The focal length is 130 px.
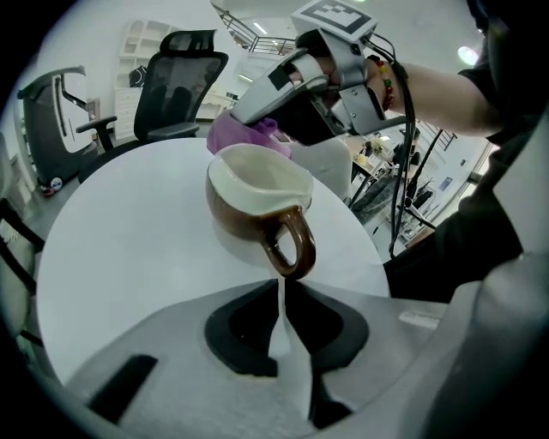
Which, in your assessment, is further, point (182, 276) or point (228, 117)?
point (228, 117)

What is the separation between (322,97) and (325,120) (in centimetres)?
3.1

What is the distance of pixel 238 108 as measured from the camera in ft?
0.36

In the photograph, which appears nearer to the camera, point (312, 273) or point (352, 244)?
point (312, 273)

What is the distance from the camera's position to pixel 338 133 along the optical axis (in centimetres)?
14.7

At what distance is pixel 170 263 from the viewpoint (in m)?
0.09

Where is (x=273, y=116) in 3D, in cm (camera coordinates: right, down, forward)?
(-1.0, -12.0, 13.4)

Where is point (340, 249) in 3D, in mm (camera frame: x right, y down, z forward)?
(97, 56, 197)

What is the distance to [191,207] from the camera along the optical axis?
133mm

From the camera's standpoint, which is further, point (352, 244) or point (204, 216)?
point (352, 244)

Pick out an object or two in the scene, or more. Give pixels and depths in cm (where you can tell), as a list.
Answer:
- mug (253, 193)
- cloth (244, 133): 13.2 cm

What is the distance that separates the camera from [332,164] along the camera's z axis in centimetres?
65.9

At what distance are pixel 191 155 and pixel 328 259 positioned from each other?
28.1cm

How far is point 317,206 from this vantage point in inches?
9.84

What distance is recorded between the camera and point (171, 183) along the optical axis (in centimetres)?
13.9

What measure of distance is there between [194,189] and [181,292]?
0.13 m

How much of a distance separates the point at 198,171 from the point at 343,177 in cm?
64.4

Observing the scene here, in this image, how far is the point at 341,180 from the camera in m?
0.62
